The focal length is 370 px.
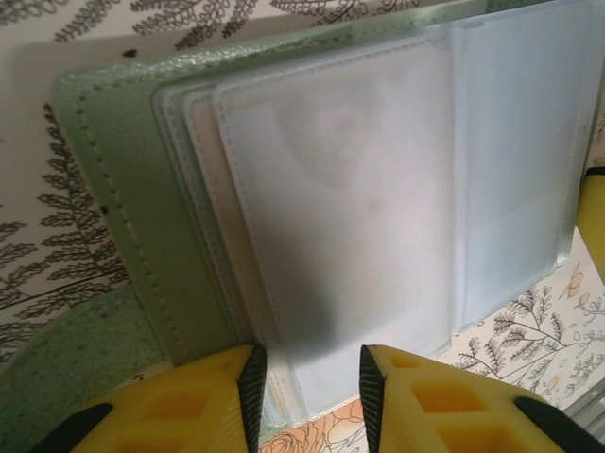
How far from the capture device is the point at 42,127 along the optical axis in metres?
0.062

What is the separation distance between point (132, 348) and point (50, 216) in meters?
0.034

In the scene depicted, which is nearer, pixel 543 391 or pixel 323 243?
pixel 323 243

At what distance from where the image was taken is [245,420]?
0.252ft

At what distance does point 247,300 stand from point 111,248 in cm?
3.2

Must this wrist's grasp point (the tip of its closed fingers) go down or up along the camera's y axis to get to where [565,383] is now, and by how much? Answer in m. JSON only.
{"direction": "down", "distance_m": 0.059}

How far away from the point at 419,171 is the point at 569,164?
0.073 meters

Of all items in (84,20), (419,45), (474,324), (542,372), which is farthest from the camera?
(542,372)

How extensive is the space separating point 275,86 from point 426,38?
0.133 ft

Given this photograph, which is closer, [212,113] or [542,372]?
[212,113]

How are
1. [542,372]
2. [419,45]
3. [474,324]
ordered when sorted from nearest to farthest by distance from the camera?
[419,45]
[474,324]
[542,372]

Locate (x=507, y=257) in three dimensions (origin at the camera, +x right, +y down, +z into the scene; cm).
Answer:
(7.3, 1.1, 13.3)

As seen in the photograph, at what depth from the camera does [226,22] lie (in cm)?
7.0

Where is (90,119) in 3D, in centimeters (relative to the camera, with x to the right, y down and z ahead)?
(-3.8, -1.9, 6.5)

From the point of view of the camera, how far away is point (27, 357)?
0.240 feet

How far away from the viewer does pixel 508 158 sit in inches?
4.51

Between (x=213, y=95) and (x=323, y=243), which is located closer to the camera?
(x=213, y=95)

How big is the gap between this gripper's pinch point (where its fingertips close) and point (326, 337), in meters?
0.012

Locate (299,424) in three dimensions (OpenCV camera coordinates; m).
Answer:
(-0.002, 0.061, 0.114)

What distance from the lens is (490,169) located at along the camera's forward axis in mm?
113

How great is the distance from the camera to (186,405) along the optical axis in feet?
0.234

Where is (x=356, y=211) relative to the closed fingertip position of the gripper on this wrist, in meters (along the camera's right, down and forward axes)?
(0.011, -0.038, 0.001)

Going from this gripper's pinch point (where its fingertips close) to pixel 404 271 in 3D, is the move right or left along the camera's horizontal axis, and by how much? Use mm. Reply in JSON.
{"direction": "right", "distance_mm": 28}

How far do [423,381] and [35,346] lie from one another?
0.077m

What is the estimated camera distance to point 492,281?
13.5cm

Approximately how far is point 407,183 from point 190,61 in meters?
0.061

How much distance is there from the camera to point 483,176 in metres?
0.112
